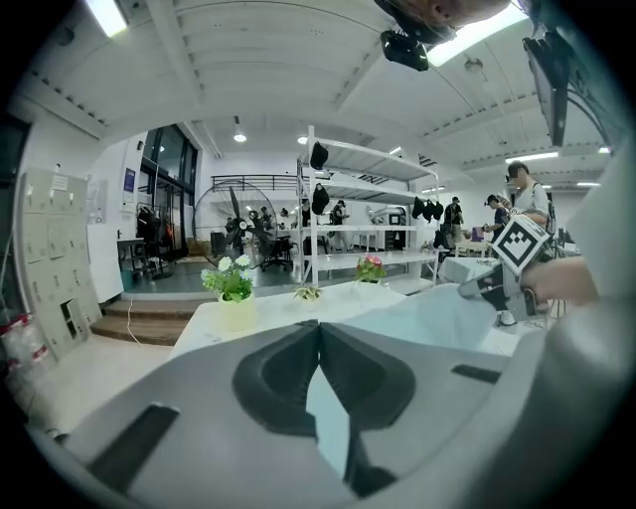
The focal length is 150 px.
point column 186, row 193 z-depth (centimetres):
432
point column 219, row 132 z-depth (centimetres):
440
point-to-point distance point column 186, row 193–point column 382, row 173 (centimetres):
635
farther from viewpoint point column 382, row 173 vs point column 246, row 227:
point column 382, row 173
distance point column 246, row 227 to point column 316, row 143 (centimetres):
97
